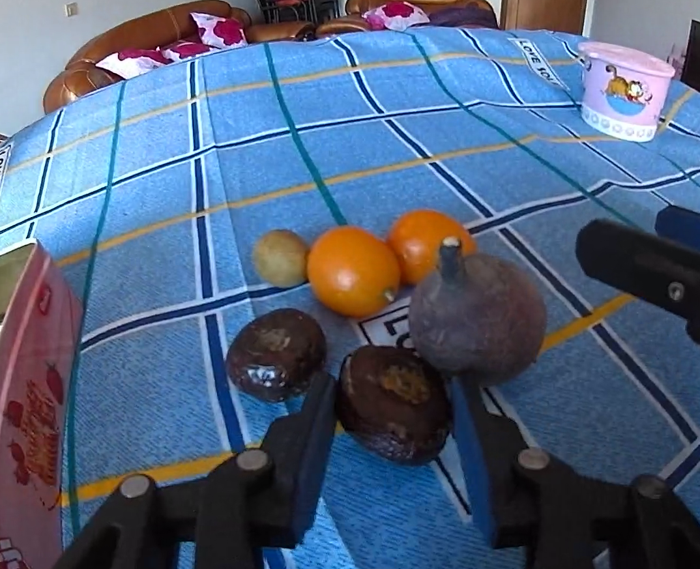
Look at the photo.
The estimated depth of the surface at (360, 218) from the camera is 22 cm.
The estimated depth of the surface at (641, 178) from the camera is 25 cm.
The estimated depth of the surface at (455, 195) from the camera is 23 cm.
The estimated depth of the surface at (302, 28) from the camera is 286 cm.
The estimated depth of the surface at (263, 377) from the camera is 13 cm.
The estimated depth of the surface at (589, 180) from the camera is 23 cm.
